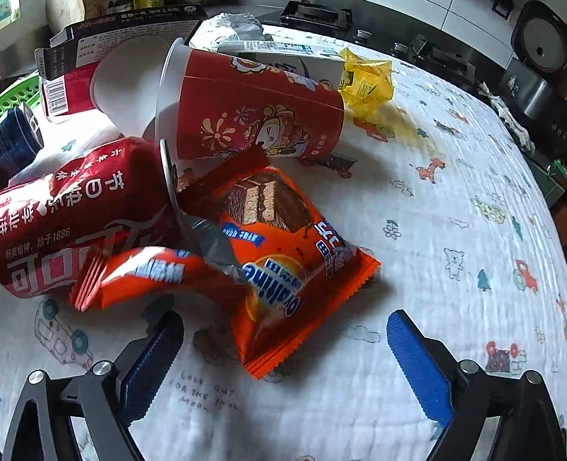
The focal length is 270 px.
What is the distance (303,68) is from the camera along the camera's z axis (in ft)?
0.632

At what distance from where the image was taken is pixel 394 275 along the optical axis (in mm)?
152

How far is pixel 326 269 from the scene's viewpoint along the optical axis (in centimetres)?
12.0

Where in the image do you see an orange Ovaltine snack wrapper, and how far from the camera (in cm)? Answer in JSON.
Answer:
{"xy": [284, 257], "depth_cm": 10.9}

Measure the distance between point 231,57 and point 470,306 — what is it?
0.224 meters

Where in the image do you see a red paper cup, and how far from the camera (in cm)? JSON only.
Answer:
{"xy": [254, 115], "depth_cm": 14.1}

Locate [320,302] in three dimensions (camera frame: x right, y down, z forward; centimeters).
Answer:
(1.7, 3.3, 11.9)

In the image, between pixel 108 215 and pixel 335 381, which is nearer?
pixel 108 215

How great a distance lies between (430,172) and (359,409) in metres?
0.209

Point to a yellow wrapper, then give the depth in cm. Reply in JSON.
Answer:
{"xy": [366, 80], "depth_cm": 21.1}

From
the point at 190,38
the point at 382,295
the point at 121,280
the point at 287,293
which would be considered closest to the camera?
the point at 121,280

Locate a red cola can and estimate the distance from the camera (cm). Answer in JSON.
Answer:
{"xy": [68, 222], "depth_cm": 8.4}

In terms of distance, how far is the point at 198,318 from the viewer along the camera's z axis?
0.123m

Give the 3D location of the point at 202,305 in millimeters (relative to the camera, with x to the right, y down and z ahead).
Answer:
(-41, 38, 127)

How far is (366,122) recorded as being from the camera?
0.821ft

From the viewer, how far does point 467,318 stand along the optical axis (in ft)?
0.455

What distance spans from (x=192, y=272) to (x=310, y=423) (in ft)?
0.290

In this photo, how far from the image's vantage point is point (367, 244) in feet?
0.533

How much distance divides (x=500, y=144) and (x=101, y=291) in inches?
20.61

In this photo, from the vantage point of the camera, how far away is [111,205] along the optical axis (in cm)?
9.2

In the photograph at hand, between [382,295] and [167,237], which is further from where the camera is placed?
[382,295]
